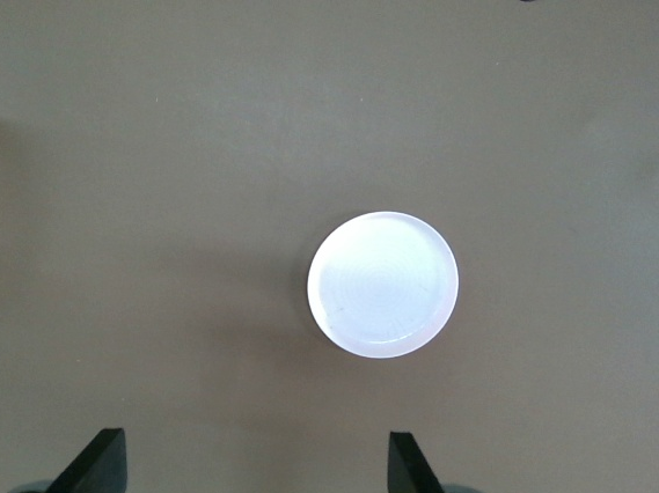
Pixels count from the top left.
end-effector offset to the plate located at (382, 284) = 5.1 in to the right, 0.3 in up, 15.8 in forward.
